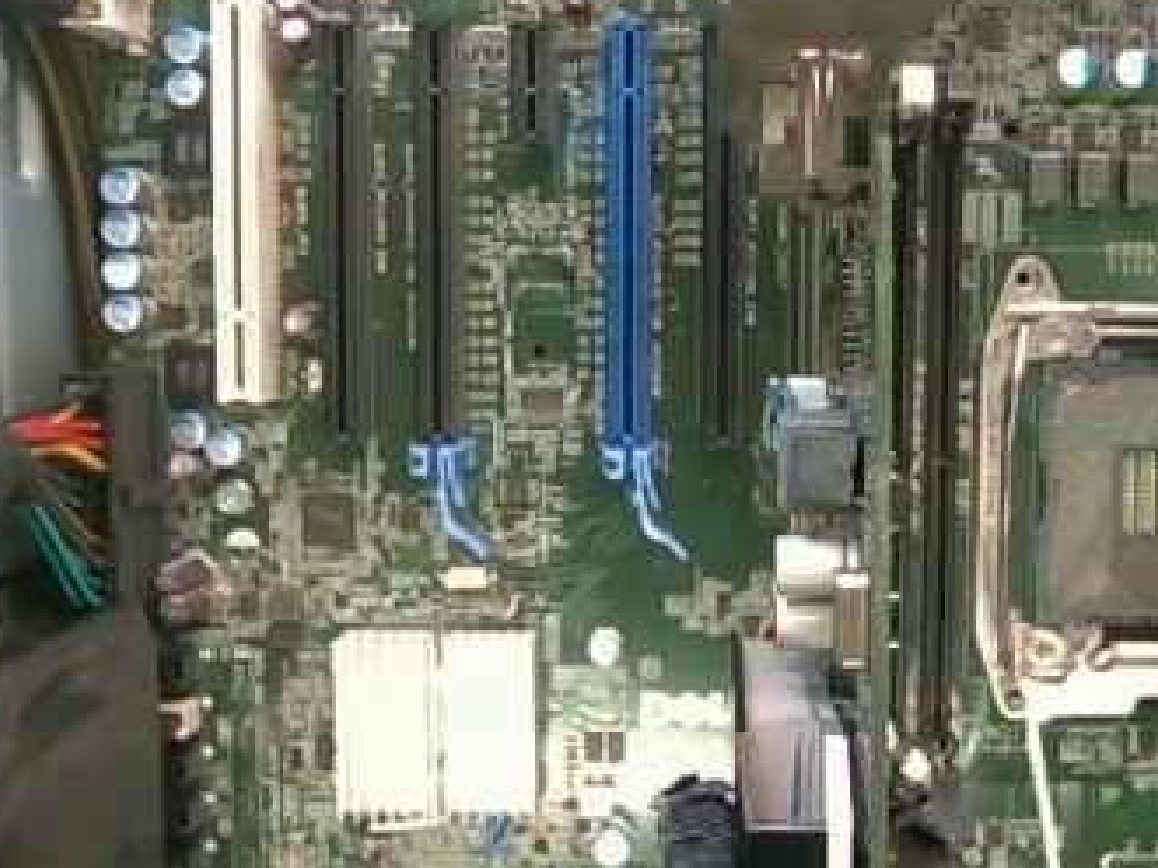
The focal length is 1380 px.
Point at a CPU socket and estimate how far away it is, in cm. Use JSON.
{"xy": [1152, 484], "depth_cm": 30.6}
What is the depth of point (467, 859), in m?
0.31
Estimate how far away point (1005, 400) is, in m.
0.30
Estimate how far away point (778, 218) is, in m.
0.30
